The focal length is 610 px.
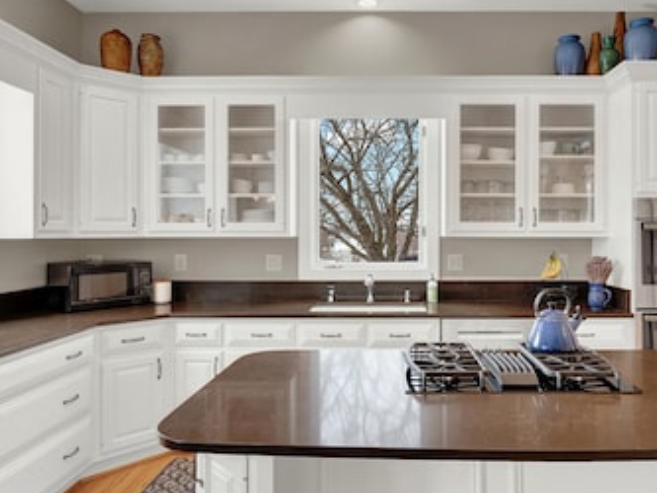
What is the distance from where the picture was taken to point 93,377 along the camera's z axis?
3.43 m

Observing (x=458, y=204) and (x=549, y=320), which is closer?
(x=549, y=320)

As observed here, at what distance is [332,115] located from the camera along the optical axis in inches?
156

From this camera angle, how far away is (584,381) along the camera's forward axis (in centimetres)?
181

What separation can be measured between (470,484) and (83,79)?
3259 mm

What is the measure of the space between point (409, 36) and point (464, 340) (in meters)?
2.10

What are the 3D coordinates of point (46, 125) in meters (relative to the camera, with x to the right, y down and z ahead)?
(-1.54, -0.68, 3.46)

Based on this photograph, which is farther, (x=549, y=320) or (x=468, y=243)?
(x=468, y=243)

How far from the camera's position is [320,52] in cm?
419

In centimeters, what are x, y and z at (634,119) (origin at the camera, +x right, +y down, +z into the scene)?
(181, -75, 340)

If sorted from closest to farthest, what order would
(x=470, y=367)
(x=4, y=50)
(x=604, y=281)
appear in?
(x=470, y=367), (x=4, y=50), (x=604, y=281)

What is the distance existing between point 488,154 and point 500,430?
274 centimetres

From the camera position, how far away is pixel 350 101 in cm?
394

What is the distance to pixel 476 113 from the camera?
3.87 meters

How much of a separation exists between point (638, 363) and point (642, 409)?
25.0 inches

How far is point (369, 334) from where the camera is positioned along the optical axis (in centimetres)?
365

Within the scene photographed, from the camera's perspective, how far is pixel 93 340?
11.2 feet

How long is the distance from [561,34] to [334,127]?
5.58 feet

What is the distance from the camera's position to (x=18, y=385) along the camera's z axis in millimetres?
2786

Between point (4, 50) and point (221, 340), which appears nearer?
point (4, 50)

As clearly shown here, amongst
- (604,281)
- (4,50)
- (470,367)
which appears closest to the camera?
(470,367)

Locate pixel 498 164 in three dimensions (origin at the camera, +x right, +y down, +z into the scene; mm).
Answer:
(1119, -540, 3877)

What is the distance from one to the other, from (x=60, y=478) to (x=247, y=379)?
170 cm
